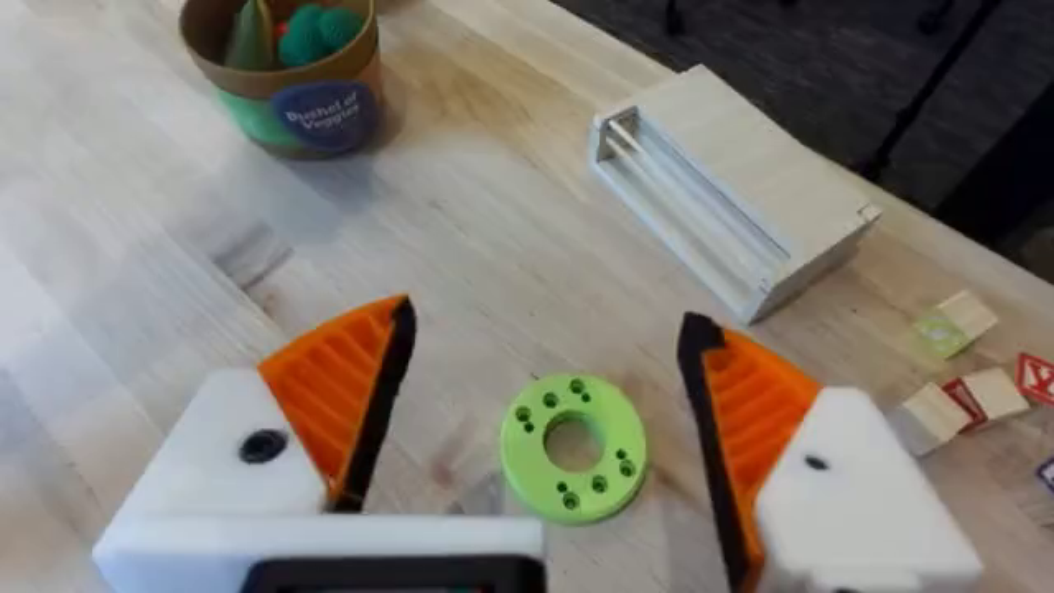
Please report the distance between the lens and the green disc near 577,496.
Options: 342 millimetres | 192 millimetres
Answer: 342 millimetres
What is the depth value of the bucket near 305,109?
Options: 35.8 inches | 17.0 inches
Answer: 17.0 inches
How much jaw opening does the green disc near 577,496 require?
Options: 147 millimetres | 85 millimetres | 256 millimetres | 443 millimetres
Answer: 85 millimetres
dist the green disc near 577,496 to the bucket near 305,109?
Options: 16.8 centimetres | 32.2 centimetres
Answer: 32.2 centimetres
